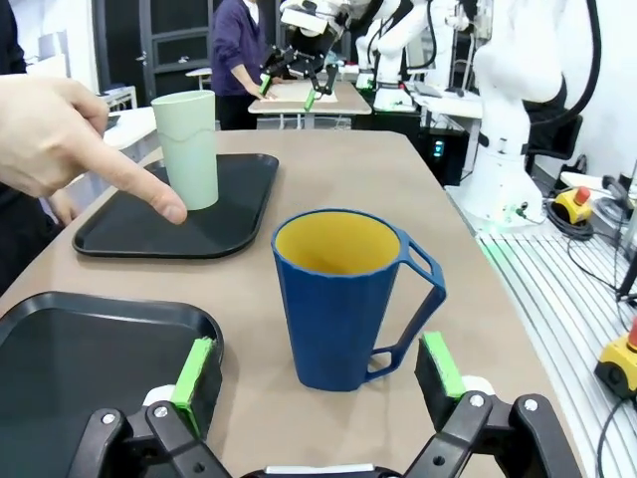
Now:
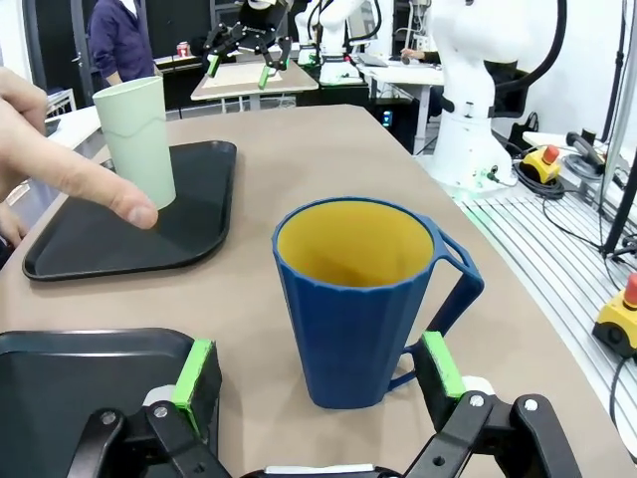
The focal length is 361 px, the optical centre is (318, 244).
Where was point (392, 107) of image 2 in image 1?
[444, 137]
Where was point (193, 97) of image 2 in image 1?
[251, 109]
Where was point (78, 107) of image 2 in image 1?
[138, 104]
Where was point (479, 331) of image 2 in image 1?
[461, 345]
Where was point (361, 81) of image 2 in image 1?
[414, 109]
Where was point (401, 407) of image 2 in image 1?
[373, 397]
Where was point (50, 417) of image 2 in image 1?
[75, 363]
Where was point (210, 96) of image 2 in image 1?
[267, 110]
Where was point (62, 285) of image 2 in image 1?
[105, 261]
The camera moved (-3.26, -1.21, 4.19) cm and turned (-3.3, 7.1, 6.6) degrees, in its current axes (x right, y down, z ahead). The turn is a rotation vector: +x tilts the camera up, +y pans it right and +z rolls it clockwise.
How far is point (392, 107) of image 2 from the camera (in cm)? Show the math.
Same point in image 1: (444, 137)
Lens distortion: too large to triangulate
Depth ~ 258.1 cm
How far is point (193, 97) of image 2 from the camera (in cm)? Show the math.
Same point in image 1: (251, 109)
Lens distortion: too large to triangulate
Depth ~ 147.3 cm
